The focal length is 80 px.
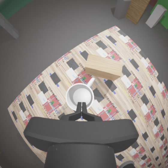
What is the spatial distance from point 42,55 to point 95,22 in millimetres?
1060

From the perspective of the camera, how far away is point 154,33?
110.0 centimetres

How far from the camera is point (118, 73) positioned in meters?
0.243

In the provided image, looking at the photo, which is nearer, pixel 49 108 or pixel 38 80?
pixel 49 108

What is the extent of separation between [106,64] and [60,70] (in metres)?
0.188

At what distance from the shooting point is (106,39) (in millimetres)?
350

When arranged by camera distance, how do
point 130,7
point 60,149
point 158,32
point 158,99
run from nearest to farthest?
point 60,149, point 158,99, point 130,7, point 158,32

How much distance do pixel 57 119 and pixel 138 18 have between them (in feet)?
6.332

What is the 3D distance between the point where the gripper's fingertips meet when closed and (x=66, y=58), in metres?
0.261

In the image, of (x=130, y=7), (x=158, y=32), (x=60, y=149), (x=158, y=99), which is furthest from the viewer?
(x=158, y=32)

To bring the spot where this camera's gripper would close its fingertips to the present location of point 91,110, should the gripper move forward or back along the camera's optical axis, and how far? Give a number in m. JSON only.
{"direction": "forward", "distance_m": 0.165}

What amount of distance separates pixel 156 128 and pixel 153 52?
141.7cm

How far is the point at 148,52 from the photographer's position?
1.023 m

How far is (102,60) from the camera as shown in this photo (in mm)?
252

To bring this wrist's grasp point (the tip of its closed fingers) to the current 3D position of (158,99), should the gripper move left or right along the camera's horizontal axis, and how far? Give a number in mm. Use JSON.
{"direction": "right", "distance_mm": 383}

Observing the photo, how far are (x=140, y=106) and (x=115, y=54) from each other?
262mm

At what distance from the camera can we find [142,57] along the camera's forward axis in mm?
328

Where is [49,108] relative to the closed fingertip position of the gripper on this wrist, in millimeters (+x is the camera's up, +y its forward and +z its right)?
(-64, 172, -138)

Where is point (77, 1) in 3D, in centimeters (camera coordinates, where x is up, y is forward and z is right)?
(211.0, 132.8, -15.8)

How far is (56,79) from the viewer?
0.327 metres

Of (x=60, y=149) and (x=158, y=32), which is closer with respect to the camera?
(x=60, y=149)

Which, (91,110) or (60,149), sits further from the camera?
(91,110)

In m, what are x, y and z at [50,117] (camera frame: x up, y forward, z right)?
(-0.141, 0.303, -0.142)

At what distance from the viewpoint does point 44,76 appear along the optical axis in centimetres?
33.2

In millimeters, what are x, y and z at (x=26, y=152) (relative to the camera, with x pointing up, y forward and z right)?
(-1248, 828, -1036)

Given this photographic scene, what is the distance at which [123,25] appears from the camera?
1.125m

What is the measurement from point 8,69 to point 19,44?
1.884 feet
